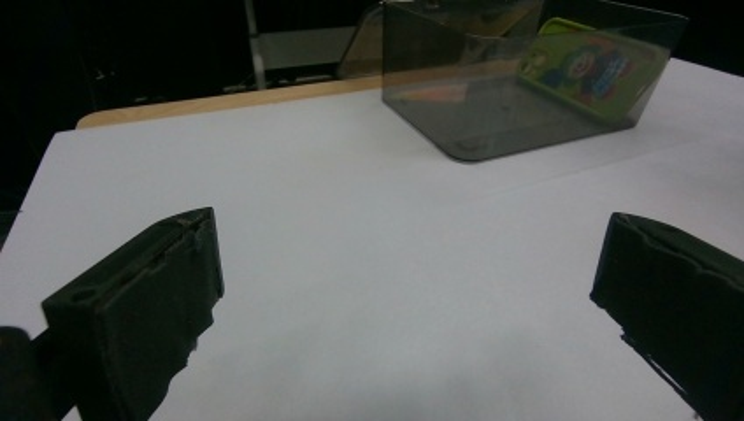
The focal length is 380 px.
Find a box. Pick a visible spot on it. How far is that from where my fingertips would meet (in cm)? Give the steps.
Where the fingertips would meet: pixel (406, 232), depth ≈ 11.2 cm
Box: pixel (518, 74), depth ≈ 27.5 cm
Ahead = object depth − fingertip depth = 27.5 − 11.2 = 16.3 cm
Right of the fingertips ≈ 9.7 cm
Down from the fingertips ≈ -10.5 cm
Distance = √(ahead² + right² + down²) = √(16.3² + 9.7² + (-10.5)²) = 21.7 cm
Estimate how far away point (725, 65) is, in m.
0.82
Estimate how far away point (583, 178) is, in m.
0.30
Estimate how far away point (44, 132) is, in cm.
115.5
